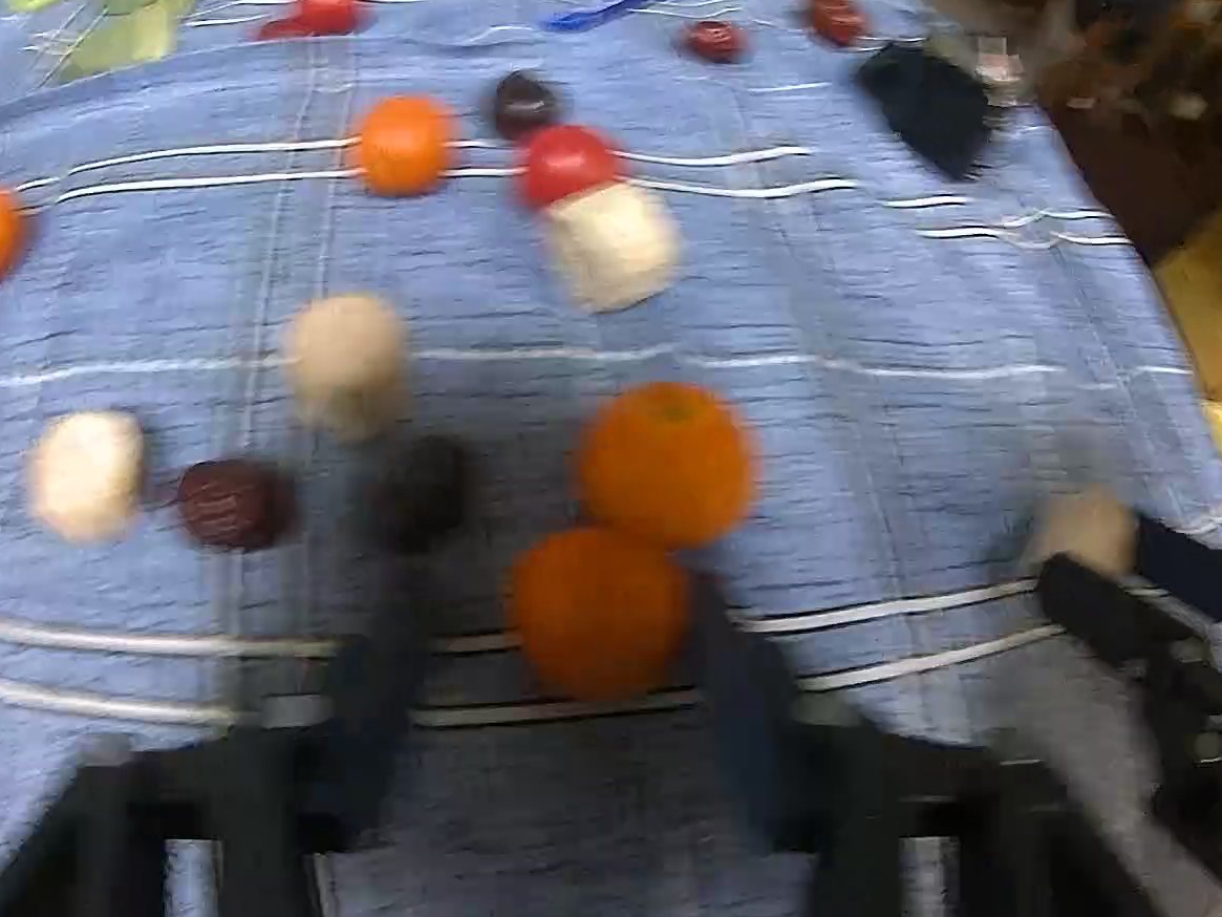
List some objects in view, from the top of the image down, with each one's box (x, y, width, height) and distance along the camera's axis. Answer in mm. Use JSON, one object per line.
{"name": "black cloth", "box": [857, 43, 133, 137], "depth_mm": 215}
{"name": "orange fruit", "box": [353, 95, 101, 101], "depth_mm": 164}
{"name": "red tomato", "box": [519, 125, 102, 85], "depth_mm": 163}
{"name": "white mushroom", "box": [544, 182, 136, 130], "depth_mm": 145}
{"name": "white mushroom", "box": [283, 293, 124, 147], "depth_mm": 127}
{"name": "orange fruit", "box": [579, 382, 177, 166], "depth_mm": 118}
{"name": "white mushroom", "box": [27, 410, 118, 133], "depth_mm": 109}
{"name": "orange fruit", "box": [508, 527, 181, 173], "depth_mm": 105}

